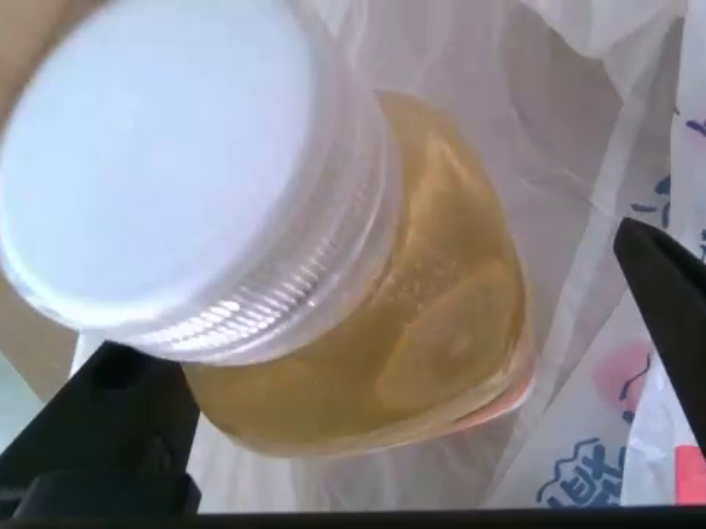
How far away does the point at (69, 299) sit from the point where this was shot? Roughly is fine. 0.07 meters.
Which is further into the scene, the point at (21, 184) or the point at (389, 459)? The point at (389, 459).
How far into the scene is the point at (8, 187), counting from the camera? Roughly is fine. 0.07 meters.
